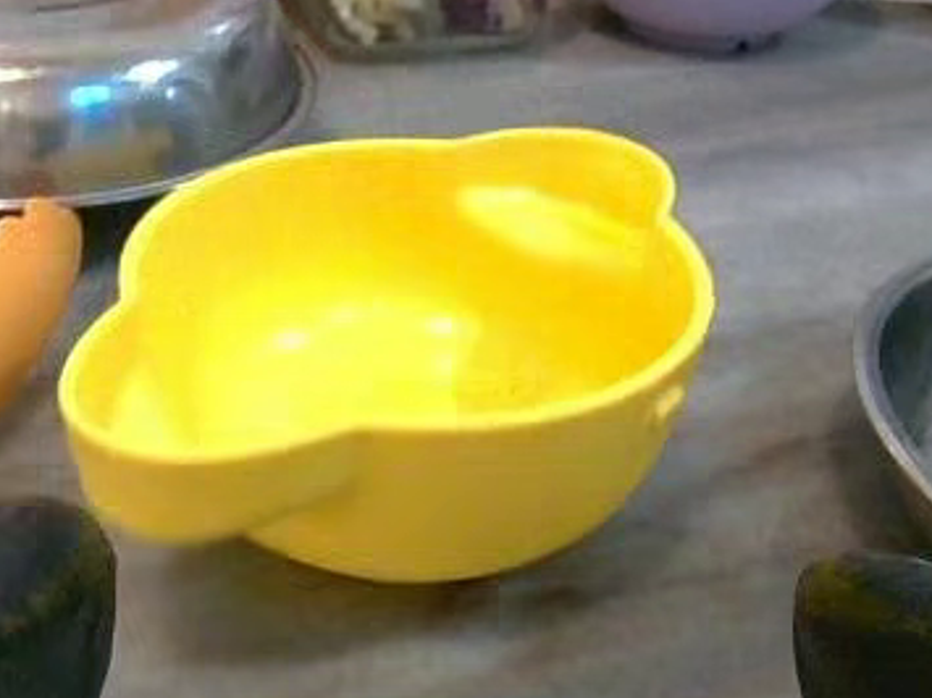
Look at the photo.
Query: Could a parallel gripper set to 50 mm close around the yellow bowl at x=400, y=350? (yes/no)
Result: no
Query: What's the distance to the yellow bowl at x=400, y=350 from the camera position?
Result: Around 0.238 m.
